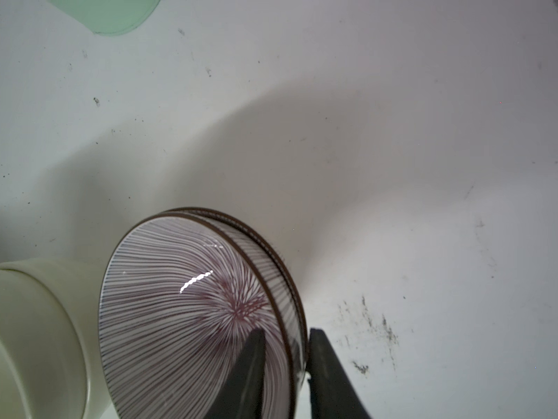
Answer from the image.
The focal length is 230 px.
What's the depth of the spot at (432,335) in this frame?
14.6cm
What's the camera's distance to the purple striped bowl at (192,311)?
13.8cm
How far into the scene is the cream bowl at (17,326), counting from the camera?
11.4cm
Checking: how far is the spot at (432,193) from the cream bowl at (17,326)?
22.8cm
